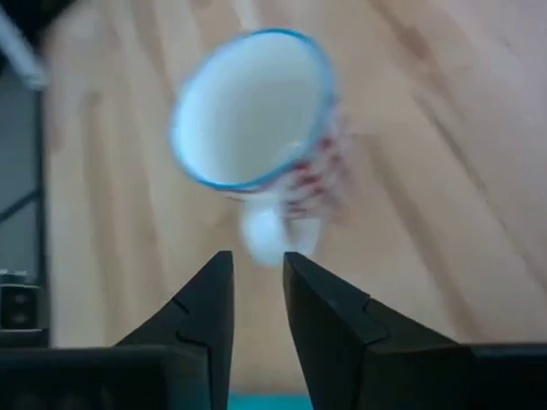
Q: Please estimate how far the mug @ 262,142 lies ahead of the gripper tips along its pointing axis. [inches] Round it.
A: Around 3 in to go.
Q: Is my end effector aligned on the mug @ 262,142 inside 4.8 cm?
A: Yes.
